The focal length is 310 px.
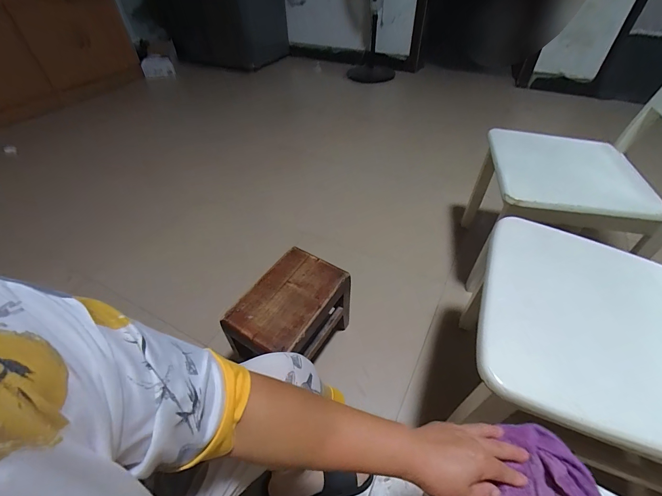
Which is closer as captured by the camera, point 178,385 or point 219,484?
point 178,385

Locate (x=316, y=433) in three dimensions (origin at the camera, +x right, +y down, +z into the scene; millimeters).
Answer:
(-15, 195, 327)

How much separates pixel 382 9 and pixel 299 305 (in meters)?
2.35

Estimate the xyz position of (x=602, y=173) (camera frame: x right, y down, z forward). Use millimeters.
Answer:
(898, -248, 1030)

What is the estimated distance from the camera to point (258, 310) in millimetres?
756

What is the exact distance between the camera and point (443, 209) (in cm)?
155.6

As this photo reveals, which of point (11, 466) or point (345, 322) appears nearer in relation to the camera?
point (11, 466)

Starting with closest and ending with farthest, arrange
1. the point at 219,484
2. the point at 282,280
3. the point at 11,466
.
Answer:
the point at 11,466, the point at 219,484, the point at 282,280

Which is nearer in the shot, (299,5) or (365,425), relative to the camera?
(365,425)

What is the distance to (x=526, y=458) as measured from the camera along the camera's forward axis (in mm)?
380

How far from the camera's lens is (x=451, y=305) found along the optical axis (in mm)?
1051

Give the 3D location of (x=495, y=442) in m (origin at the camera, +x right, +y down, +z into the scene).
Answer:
(0.204, 0.242, 0.386)

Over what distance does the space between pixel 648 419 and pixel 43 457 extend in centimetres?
70.4

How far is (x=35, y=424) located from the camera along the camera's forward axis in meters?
0.17

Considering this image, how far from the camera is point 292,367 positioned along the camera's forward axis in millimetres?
422

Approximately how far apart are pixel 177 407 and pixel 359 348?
0.82m

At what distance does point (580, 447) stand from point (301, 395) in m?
0.54

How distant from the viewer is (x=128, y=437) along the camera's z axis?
0.22 m

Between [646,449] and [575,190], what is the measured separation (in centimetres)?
93.1

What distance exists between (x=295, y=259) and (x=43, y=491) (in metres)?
0.70

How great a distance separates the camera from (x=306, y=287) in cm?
80.7

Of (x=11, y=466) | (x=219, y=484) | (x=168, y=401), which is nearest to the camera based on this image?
(x=11, y=466)

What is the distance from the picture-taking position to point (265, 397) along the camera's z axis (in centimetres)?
33.2
